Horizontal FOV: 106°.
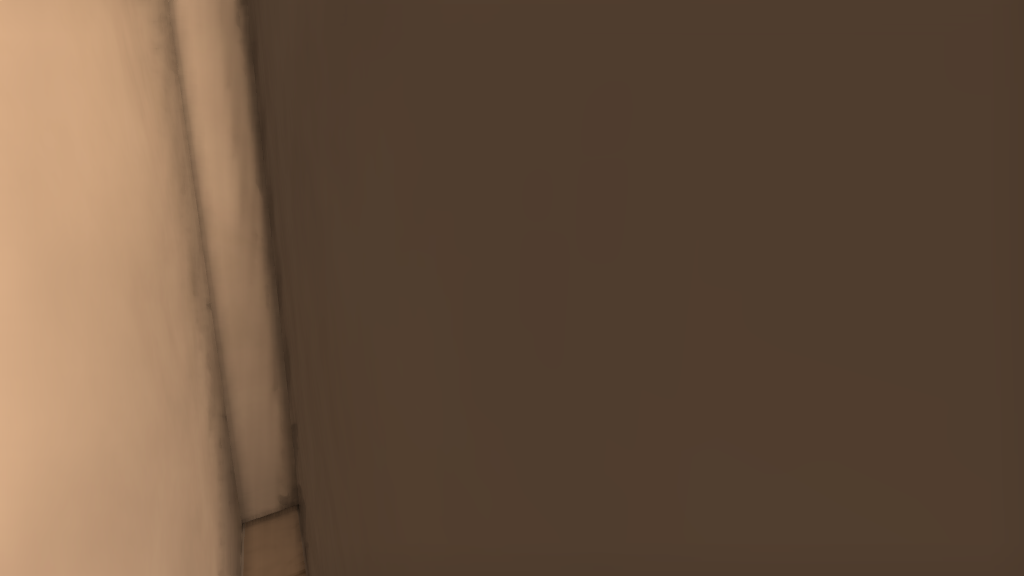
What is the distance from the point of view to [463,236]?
8.5 centimetres

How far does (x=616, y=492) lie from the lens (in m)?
0.053

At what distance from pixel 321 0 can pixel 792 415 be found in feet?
0.839

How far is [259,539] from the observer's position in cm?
146.2

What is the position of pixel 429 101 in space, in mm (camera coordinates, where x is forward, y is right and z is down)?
(94, -20, -45)

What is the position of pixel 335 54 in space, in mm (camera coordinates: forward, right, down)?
(180, -82, -108)

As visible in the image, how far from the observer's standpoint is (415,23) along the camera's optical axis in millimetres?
96

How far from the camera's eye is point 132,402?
1.697ft

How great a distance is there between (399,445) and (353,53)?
0.153 m

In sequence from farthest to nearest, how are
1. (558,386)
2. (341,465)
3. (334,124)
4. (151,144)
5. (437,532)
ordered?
(151,144)
(341,465)
(334,124)
(437,532)
(558,386)

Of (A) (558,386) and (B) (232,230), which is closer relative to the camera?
(A) (558,386)

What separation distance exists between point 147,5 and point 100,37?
489mm

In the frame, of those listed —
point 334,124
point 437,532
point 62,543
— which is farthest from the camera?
point 62,543

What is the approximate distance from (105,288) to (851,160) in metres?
0.682

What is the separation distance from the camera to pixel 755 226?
0.035 metres

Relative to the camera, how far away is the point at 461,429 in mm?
96

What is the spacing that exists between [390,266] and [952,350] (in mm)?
132

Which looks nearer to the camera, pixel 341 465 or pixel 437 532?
pixel 437 532

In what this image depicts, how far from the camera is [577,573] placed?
6.2 centimetres

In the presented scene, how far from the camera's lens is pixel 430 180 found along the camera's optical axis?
0.098 metres

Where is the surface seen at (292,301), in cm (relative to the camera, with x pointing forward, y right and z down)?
(66.2, -37.5, 2.3)

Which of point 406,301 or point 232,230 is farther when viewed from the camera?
point 232,230

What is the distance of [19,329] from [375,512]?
33.6cm
